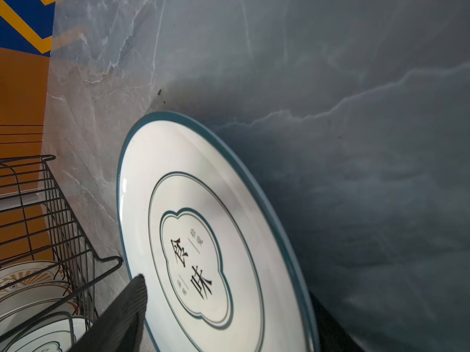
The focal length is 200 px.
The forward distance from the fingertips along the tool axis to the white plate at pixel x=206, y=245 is 0.027 m.
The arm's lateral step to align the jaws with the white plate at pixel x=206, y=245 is 0.006 m left.
